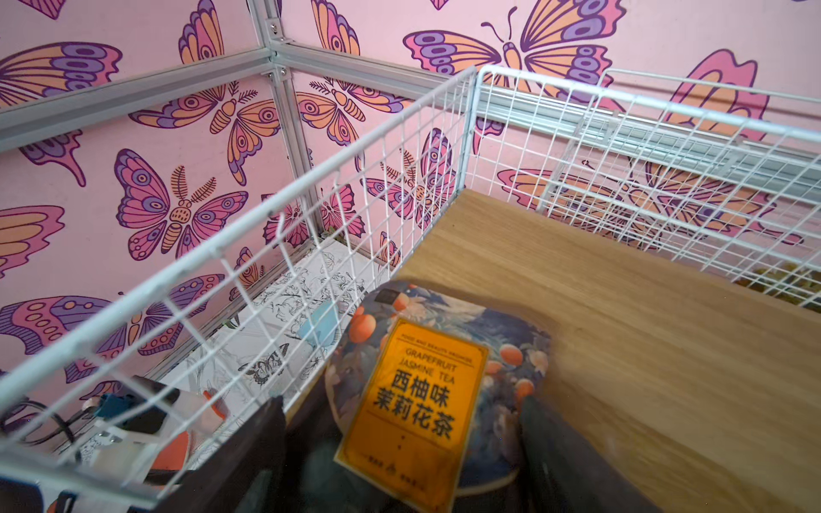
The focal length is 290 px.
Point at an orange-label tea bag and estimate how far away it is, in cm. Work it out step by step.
Pixel: (421, 400)
Endpoints: (361, 397), (468, 434)
Size in pixels = √((468 − 361)² + (434 − 397)²) = 113 px
Physical size ≈ 3.5 cm
Depth = focal length × physical size / size in pixels = 290 × 3.5 / 113 = 9.0 cm
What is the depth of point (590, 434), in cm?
9.8
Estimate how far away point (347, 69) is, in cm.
46.3
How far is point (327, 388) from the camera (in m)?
0.100
